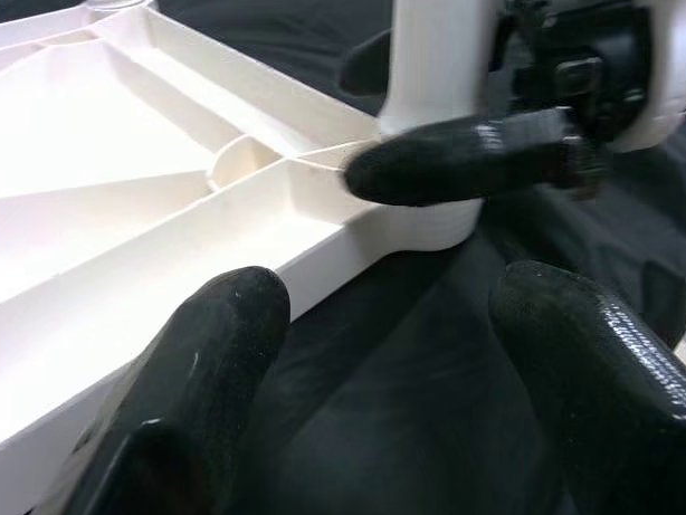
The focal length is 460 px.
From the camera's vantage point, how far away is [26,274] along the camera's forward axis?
0.176m

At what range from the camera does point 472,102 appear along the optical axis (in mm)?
155

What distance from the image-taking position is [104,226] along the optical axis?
184 millimetres

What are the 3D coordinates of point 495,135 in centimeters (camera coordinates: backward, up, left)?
(-12.1, 3.3, -4.1)

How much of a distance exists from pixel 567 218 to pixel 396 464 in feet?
0.448

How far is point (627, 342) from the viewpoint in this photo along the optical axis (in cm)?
6.3

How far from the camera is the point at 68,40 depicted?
0.987 ft

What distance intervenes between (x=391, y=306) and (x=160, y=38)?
26.9 cm

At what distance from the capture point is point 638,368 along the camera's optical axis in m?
0.060

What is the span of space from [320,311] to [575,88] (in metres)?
0.116

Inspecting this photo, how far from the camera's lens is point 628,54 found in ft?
0.408

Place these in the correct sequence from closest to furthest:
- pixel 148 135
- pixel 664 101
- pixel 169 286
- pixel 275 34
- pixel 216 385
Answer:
pixel 216 385
pixel 664 101
pixel 169 286
pixel 148 135
pixel 275 34

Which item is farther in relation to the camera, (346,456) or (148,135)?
(148,135)

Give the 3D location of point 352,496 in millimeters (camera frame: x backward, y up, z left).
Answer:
(-131, -70, -3)

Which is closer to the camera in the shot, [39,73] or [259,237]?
[259,237]

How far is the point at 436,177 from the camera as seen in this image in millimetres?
127

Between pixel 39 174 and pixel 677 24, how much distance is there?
10.61 inches

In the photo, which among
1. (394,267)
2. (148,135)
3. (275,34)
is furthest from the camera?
(275,34)

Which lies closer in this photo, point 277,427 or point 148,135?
point 277,427

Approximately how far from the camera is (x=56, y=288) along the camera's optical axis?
0.453ft

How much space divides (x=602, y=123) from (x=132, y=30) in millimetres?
321

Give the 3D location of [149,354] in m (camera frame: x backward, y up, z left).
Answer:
(-0.066, -0.014, 0.028)
